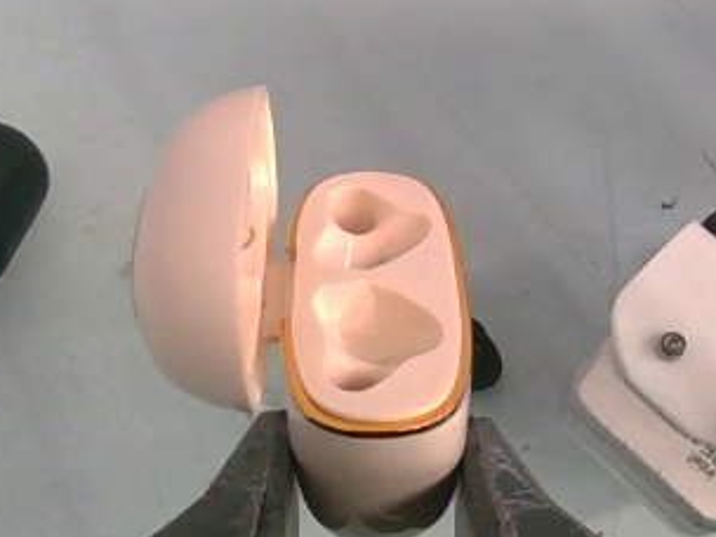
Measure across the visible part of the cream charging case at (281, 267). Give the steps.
True span: about 4.9 cm
Opposite edges: (163, 156), (462, 437)
Span in the image = sqrt((462 - 163)^2 + (437 - 156)^2) = 410 px
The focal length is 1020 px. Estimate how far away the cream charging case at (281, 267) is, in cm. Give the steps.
Distance from the camera = focal length * true span / span in the image = 1020 * 4.9 / 410 = 12.2 cm
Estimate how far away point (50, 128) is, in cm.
35.6
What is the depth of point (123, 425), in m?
0.297
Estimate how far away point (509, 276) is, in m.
0.388
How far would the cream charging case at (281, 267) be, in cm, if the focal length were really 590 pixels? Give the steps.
Distance from the camera = focal length * true span / span in the image = 590 * 4.9 / 410 = 7.1 cm
